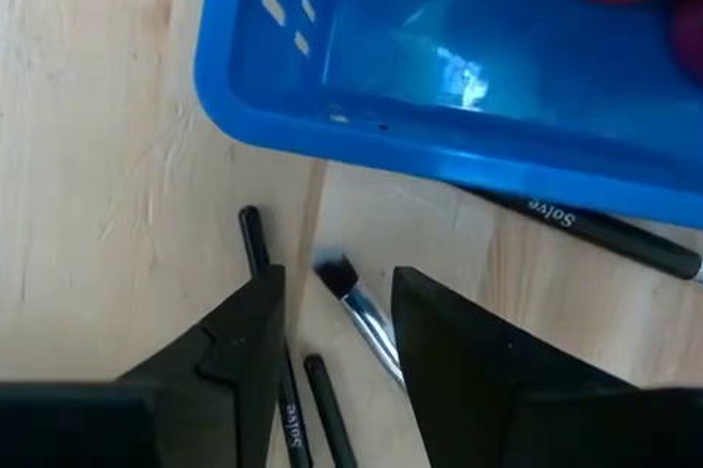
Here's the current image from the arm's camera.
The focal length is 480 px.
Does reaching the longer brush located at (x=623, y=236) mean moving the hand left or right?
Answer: My answer: right.
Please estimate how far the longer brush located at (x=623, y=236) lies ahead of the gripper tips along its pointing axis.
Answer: About 0.4 in along the axis.
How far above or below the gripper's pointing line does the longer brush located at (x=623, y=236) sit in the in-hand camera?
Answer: Jog 0.3 in up.
